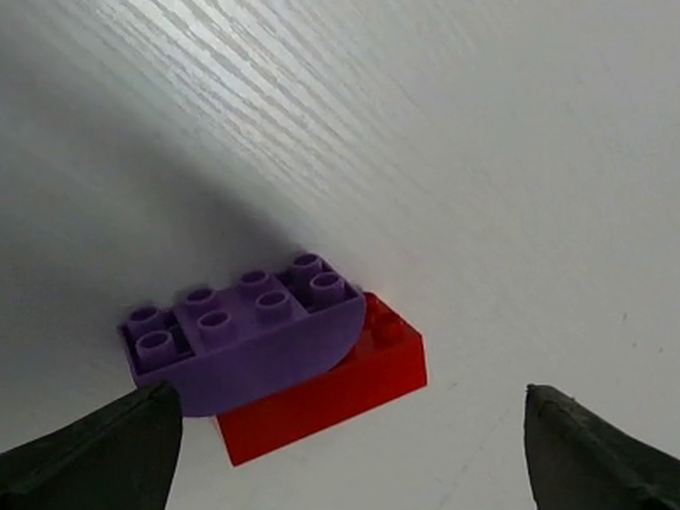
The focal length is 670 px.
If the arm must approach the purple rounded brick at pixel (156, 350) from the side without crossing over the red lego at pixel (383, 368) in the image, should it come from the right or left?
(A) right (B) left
(B)
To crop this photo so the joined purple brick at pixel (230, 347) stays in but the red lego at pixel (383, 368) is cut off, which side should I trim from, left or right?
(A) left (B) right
(B)
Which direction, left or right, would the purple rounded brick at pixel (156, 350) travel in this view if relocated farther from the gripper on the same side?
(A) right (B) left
(B)
